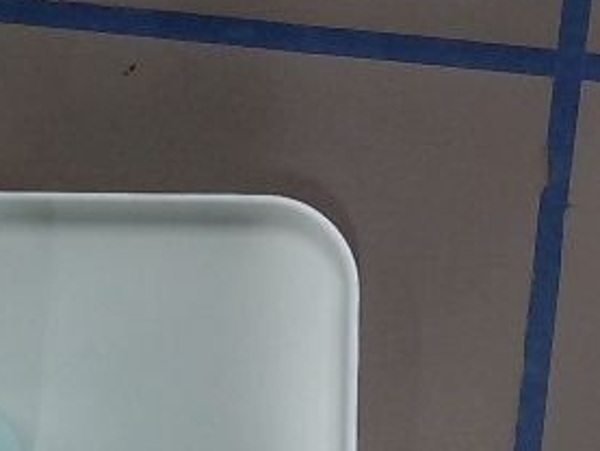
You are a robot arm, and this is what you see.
Prompt: Is the point at 29,198 in excess of 80 centimetres from the lens?
Response: nope

Prompt: the depth at the point at 471,408 (centimeters)? Don't use digits.
Response: thirty-six centimetres

Prompt: Straight-line distance, the point at 471,408 to the point at 204,220 (centimeters)? Don't use digits.
Response: twelve centimetres

Prompt: What's the distance from my viewpoint to the point at 432,63 (centimeters)? Don't use digits.
Response: thirty-six centimetres

Prompt: Find the distance between the point at 63,165 and the point at 29,198. Give it in centimeters. Don't use digits.
Response: two centimetres

Prompt: Less than 20 centimetres from the camera: is that where the point at 204,220 is?
Response: nope

Prompt: the depth at the point at 63,165 (centimeters)? Don't use digits.
Response: thirty-seven centimetres

